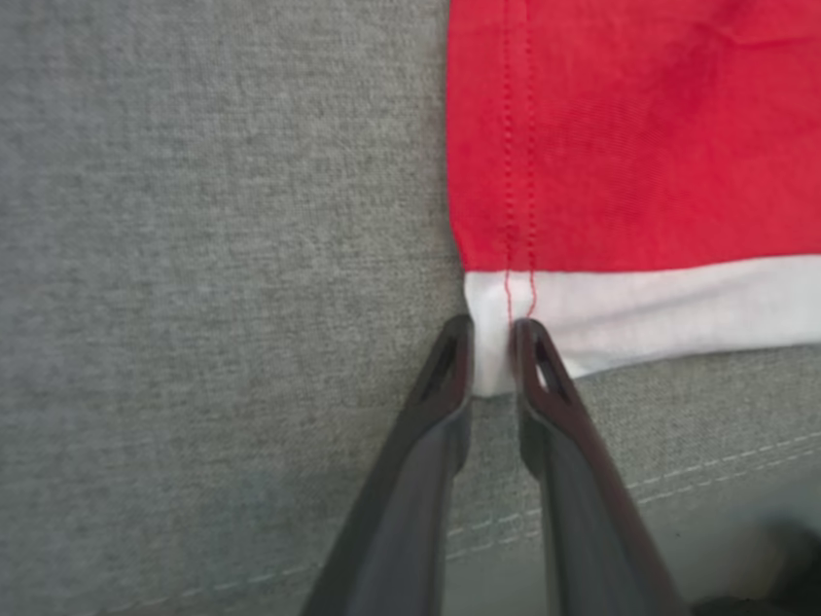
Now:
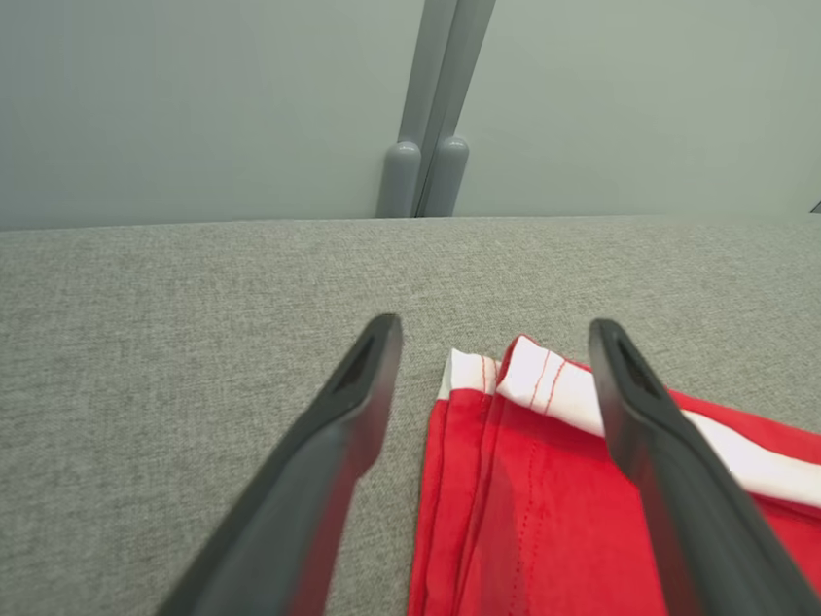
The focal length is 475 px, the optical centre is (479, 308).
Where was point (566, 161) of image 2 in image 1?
out of view
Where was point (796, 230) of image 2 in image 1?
out of view
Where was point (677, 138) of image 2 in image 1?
out of view
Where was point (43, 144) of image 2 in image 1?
out of view
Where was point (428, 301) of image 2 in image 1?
out of view
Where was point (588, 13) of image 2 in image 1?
out of view
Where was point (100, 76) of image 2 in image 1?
out of view
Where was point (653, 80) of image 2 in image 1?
out of view
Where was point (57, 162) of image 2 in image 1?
out of view
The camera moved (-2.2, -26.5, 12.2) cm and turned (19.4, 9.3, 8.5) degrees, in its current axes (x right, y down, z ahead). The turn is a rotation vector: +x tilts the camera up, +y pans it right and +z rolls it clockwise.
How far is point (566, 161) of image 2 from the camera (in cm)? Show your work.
Same point in image 1: out of view, so can't triangulate
Depth ≈ 54.9 cm
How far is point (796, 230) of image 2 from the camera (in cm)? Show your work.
Same point in image 1: out of view, so can't triangulate
Depth ≈ 33.8 cm
